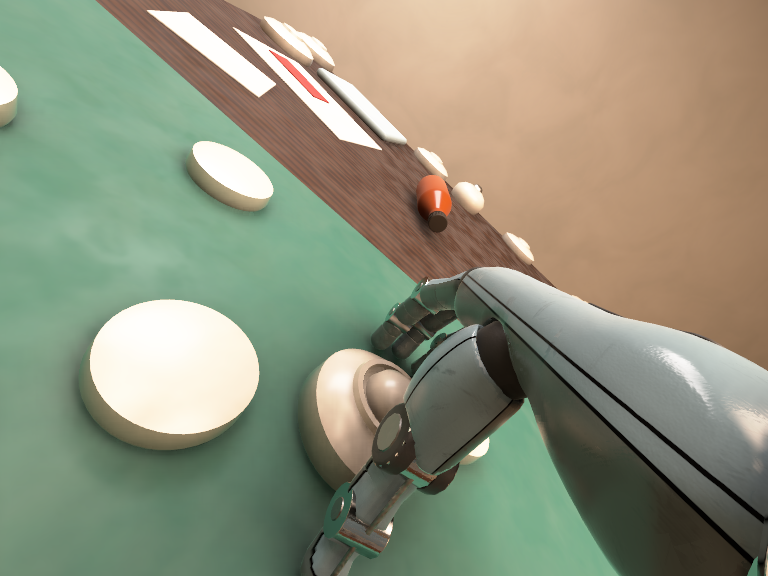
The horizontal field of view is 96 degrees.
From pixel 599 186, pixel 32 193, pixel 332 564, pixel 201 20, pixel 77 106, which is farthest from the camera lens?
pixel 599 186

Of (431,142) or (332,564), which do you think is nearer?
(332,564)

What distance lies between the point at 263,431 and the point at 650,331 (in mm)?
146

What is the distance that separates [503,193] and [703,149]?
101.6 centimetres

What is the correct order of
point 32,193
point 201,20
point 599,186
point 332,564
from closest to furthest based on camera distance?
point 332,564
point 32,193
point 201,20
point 599,186

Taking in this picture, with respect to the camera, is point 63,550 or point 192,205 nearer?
point 63,550

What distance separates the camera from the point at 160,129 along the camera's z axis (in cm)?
25.0

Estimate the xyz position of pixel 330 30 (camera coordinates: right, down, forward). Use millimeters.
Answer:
(-296, -1426, 1907)

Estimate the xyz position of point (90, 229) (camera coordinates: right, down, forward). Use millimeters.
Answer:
(-137, -27, 161)

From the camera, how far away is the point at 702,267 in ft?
6.819

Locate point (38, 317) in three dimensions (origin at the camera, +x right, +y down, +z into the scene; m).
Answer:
(-0.125, 0.011, 0.124)

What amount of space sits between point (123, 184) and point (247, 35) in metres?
0.607

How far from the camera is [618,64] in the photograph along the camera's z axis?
1741 mm

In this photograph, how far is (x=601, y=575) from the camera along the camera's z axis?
0.249m

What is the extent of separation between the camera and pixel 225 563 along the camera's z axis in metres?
0.114

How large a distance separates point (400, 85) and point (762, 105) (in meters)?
1.817

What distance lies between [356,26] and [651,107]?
161.9 centimetres

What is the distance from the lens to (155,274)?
6.61 inches

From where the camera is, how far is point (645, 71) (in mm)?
1734

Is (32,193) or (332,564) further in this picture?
(32,193)

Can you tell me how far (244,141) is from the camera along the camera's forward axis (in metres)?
0.327

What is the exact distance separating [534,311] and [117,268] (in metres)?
0.175

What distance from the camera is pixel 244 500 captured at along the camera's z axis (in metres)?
0.129
